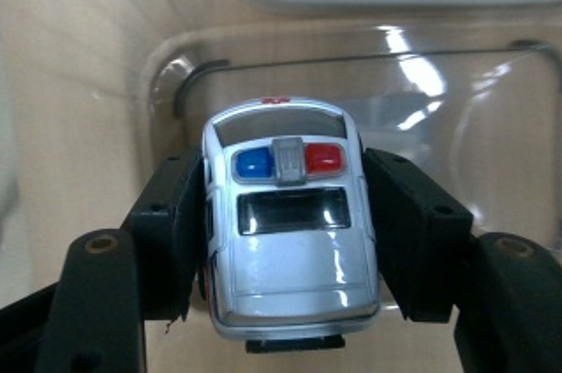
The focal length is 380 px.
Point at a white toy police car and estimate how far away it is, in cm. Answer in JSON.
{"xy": [291, 215], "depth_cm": 8.5}
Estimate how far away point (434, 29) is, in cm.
16.1
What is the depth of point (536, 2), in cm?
15.9
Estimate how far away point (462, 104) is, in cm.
16.6
